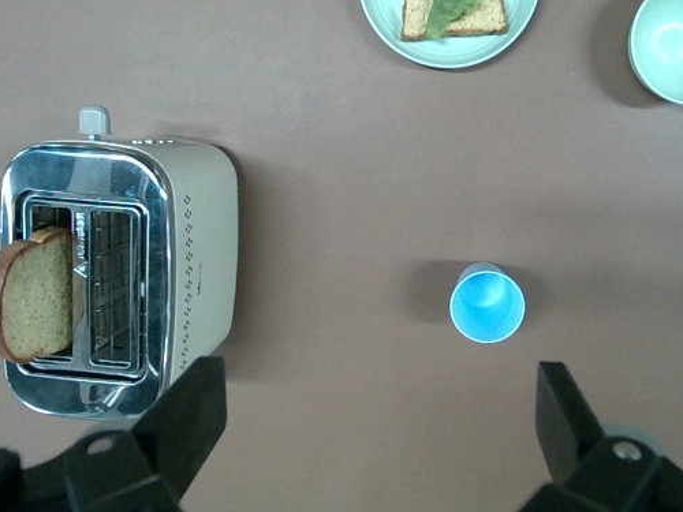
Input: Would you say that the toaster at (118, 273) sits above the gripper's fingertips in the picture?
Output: Yes.
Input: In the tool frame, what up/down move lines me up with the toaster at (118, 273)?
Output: Shift 4.5 cm down.
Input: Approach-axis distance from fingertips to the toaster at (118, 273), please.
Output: Around 32.7 cm forward.
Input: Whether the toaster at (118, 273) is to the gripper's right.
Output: no
